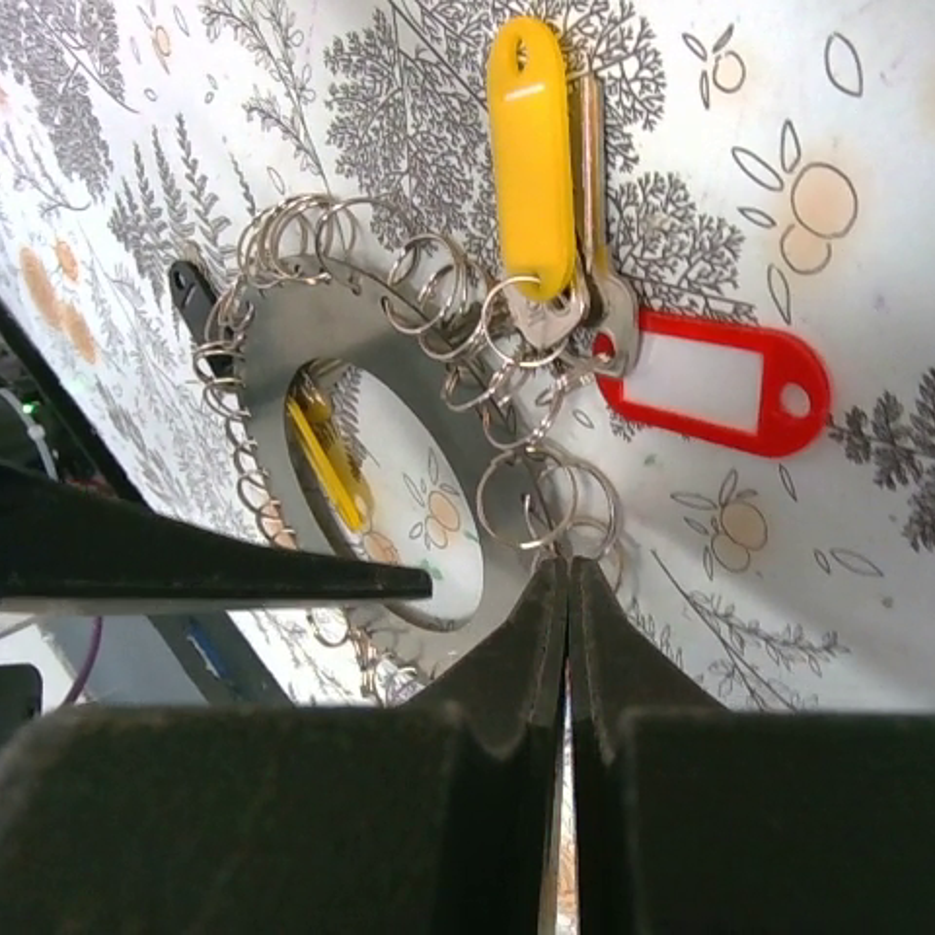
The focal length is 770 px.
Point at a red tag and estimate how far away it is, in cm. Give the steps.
Pixel: (743, 388)
Edge pixels: (703, 438), (732, 323)
Apparent size = √((732 - 703)² + (438 - 323)²) = 119 px
True size ≈ 2.2 cm
Depth = focal length × true size / apparent size = 770 × 2.2 / 119 = 14.2 cm
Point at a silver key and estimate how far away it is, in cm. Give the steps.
Pixel: (618, 326)
Edge pixels: (583, 75), (622, 376)
Apparent size = √((622 - 583)² + (376 - 75)²) = 304 px
True size ≈ 5.3 cm
Depth = focal length × true size / apparent size = 770 × 5.3 / 304 = 13.4 cm
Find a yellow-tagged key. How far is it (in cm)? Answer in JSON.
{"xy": [526, 86], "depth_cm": 13.4}
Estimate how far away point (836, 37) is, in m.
0.104
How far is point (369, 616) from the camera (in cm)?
26.4
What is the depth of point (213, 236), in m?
0.238
